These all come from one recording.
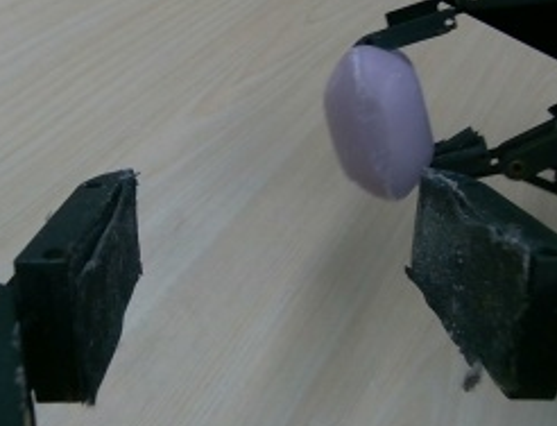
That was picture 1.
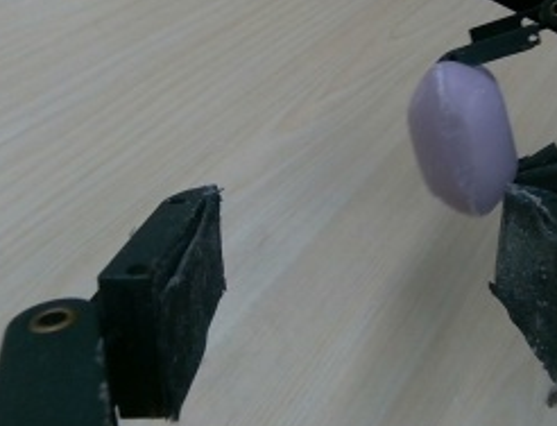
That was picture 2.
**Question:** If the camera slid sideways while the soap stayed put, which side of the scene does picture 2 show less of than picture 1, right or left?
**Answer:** right

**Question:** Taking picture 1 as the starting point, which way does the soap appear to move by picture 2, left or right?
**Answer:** right

